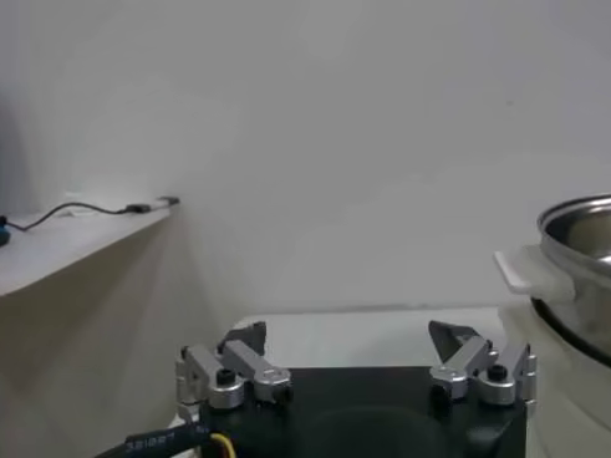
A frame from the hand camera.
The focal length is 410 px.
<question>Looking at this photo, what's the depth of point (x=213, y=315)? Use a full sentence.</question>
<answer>In camera coordinates, point (x=213, y=315) has a depth of 75.8cm.</answer>
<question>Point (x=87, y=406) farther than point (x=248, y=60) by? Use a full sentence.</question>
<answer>Point (x=87, y=406) is farther from the camera than point (x=248, y=60) by 22.5cm.</answer>
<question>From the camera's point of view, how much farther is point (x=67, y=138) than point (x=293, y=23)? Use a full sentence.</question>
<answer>The front-to-back separation from point (x=293, y=23) back to point (x=67, y=138) is 11.5cm.</answer>
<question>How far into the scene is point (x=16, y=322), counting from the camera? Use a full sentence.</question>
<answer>In this image, the depth of point (x=16, y=322) is roughly 83.8cm.</answer>
